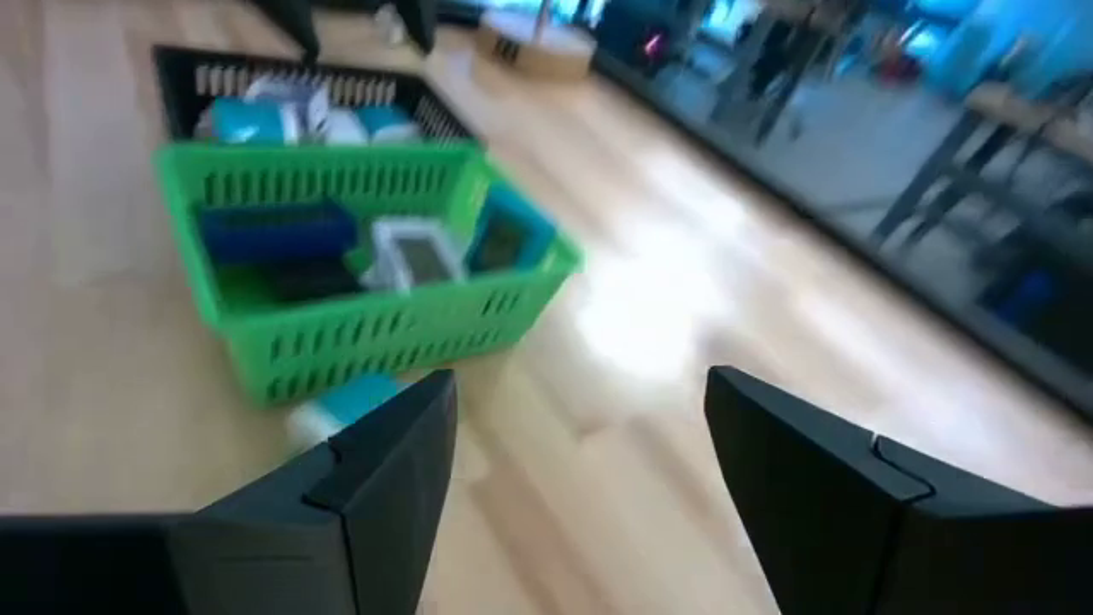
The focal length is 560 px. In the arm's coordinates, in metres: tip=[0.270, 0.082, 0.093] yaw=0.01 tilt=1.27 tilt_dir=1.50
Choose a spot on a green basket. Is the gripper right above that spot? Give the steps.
Green basket: pixel (301, 347)
Spot straight below the gripper: below the image
Gap right in the image: about -0.080 m
Gap up in the image: about 0.069 m
Image right, in the arm's axes = (cos(yaw), sin(yaw)) = (cos(0.01), sin(0.01)) = (1.000, 0.010)
Image up, in the arm's axes = (-sin(yaw), cos(yaw)) = (-0.010, 1.000)
Move = gap right * image right + gap up * image up = -0.080 * (1.000, 0.010) + 0.069 * (-0.010, 1.000) = (-0.081, 0.068) m
Goal = tip + move = (0.270, 0.082) + (-0.081, 0.068) = (0.189, 0.150) m
Length of the move = sqrt((-0.081)^2 + 0.068^2) = 0.106 m
Lined up (within 0.02 m)? 0.106 >= 0.02, so no
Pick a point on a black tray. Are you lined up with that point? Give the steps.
Black tray: pixel (202, 76)
Spot straight below the gripper: below the image
Gap right in the image: about -0.195 m
Gap up in the image: about 0.249 m
Image right, in the arm's axes = (cos(yaw), sin(yaw)) = (cos(0.01), sin(0.01)) = (1.000, 0.010)
Image up, in the arm's axes = (-sin(yaw), cos(yaw)) = (-0.010, 1.000)
Move = gap right * image right + gap up * image up = -0.195 * (1.000, 0.010) + 0.249 * (-0.010, 1.000) = (-0.197, 0.247) m
Goal = tip + move = (0.270, 0.082) + (-0.197, 0.247) = (0.073, 0.329) m
Length of the move = sqrt((-0.197)^2 + 0.247^2) = 0.316 m
Lined up (within 0.02 m)? 0.316 >= 0.02, so no
